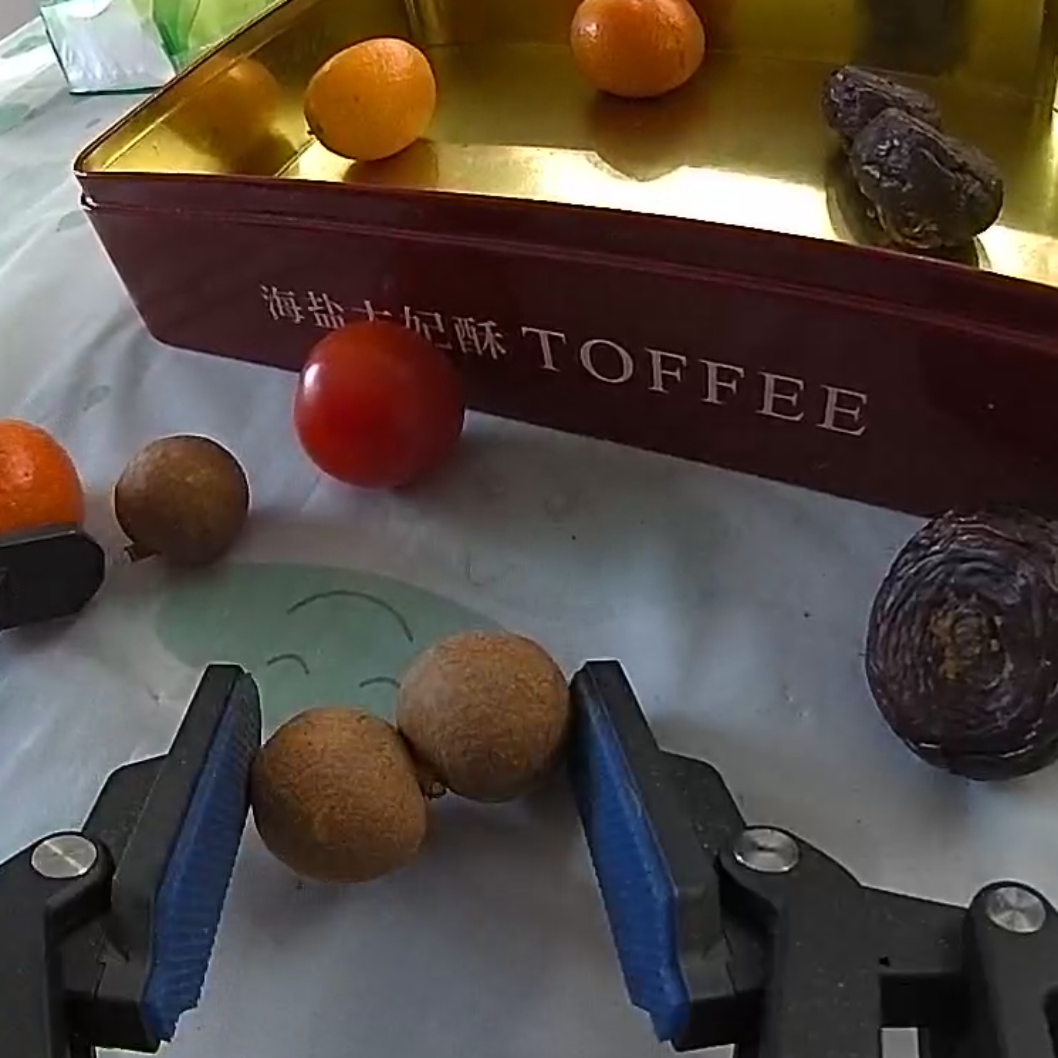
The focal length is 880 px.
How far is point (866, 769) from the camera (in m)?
0.109
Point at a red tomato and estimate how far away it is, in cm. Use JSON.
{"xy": [381, 405], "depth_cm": 15.2}
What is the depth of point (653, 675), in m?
0.129
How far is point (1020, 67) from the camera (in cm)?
20.0
